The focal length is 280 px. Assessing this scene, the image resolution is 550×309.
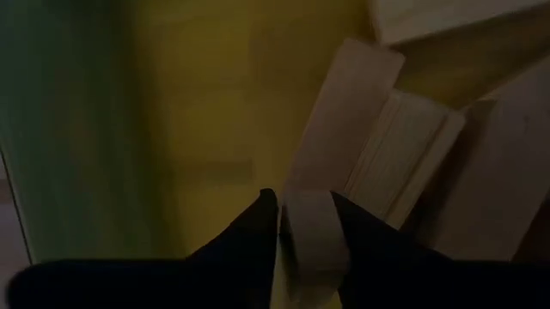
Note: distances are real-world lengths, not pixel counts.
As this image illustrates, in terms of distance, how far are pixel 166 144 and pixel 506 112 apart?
0.141 metres

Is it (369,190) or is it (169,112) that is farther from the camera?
(169,112)

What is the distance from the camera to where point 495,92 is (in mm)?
97

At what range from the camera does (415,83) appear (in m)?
0.116

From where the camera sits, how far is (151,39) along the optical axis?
134mm

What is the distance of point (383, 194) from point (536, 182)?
0.148ft

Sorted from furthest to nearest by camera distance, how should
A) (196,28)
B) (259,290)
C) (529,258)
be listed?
(196,28) > (529,258) > (259,290)

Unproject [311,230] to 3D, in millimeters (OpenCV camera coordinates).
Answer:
(10, 21, 78)

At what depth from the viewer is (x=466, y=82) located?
112mm

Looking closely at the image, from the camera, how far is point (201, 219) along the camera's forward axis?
0.479ft

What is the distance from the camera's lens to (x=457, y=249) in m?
0.094

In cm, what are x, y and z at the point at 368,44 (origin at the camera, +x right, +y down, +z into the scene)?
(3.4, -4.2, 10.4)

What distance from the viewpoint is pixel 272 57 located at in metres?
0.125

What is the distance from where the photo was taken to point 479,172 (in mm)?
89

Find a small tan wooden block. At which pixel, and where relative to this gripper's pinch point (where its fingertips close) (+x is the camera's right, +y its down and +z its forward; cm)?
[314,232], offset (0.0, 0.2, -3.2)

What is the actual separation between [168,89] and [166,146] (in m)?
0.029

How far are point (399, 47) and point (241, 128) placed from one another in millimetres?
77

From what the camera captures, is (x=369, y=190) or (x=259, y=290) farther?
(x=369, y=190)
